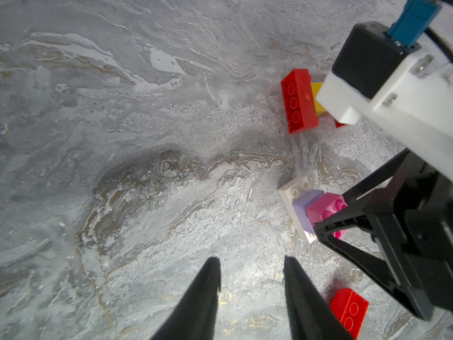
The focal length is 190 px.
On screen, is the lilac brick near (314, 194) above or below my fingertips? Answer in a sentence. In the picture, the lilac brick near (314, 194) is above the fingertips.
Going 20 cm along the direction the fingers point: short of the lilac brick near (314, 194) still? no
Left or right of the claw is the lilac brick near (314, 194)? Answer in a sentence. I'm going with right.
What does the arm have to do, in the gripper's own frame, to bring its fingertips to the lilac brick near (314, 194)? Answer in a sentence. You'd move 6.9 cm right, 3.8 cm down and 11.1 cm forward.
